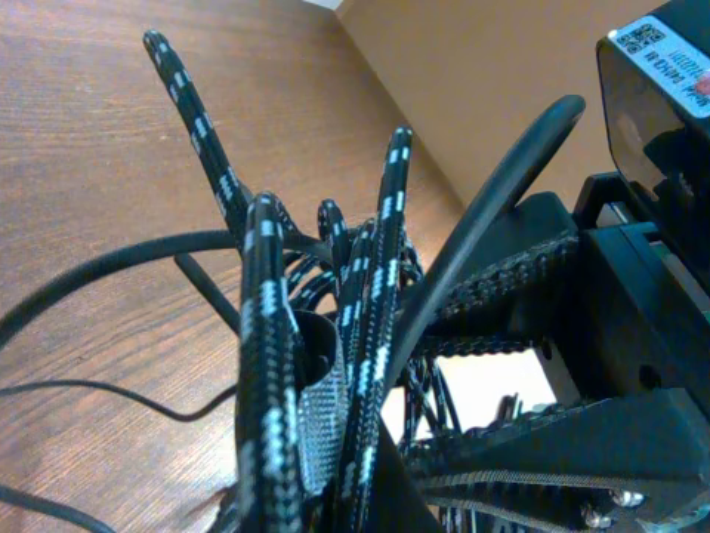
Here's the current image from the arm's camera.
How much extra depth does the surface at <98, 46> have over the surface at <49, 104>? Round it. Tell me briefly.
=> Around 7 cm, I think.
In this photo, does the surface at <0, 320> lie less than 10 cm from the point the shot was taken from?
=> No.
Which is nearest the camera out of the surface at <522, 234> and the surface at <144, 282>? Tell me briefly.
=> The surface at <522, 234>, it seems.
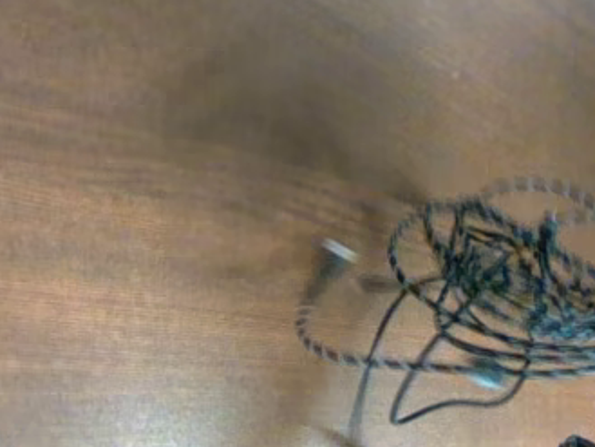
How much extra depth does the surface at <487, 406> have over the surface at <147, 223>? Round it. Tell me briefly.
=> Around 20 cm, I think.
In this photo, does the surface at <521, 388> lie less than 100 cm from the point the shot was taken from?
=> Yes.
Which is nearest the camera out of the surface at <243, 180> and the surface at <73, 321>? Tell me briefly.
=> The surface at <73, 321>, it seems.
